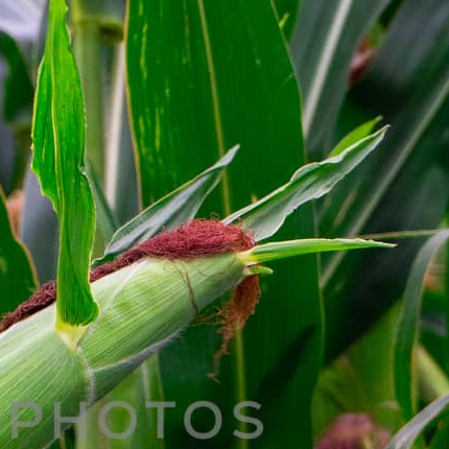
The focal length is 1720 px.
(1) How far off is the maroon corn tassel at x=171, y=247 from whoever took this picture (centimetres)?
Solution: 63.8cm.
